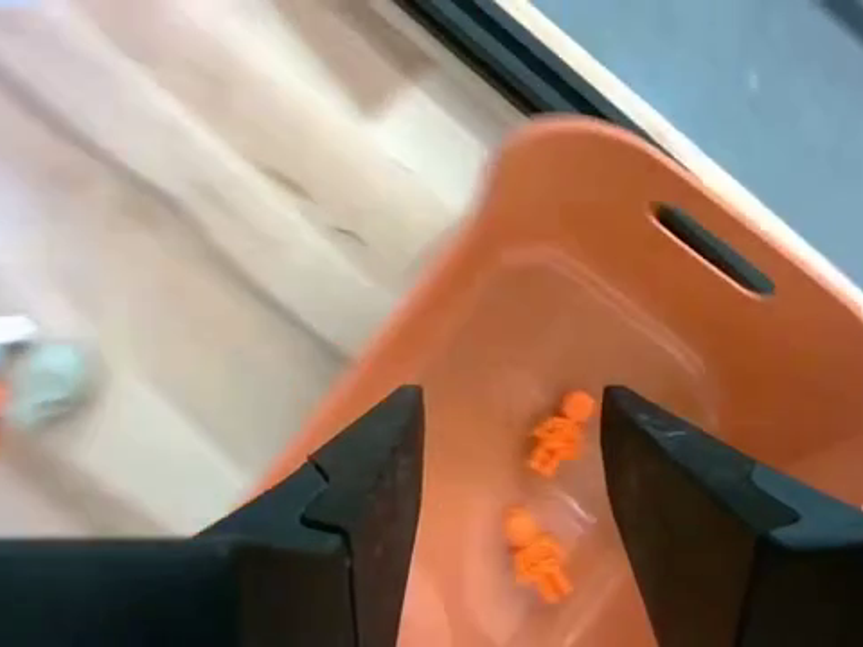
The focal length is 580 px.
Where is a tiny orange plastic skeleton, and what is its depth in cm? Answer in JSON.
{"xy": [538, 554], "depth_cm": 21.5}
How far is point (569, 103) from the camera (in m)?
0.235
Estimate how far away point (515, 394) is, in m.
0.229
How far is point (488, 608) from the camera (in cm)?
21.7
